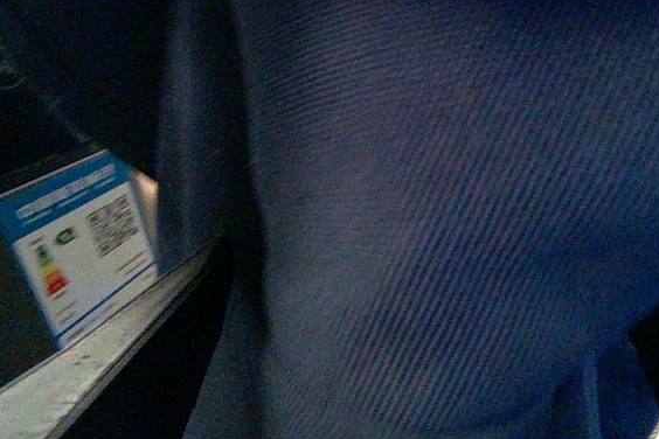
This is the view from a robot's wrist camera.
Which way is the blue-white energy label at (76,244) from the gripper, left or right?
That's left.
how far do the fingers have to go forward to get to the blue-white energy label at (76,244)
Looks like 0.104 m.
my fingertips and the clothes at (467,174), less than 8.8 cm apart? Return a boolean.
true
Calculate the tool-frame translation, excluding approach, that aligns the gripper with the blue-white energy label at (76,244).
Move the gripper 0.161 m to the left and 0.084 m down.
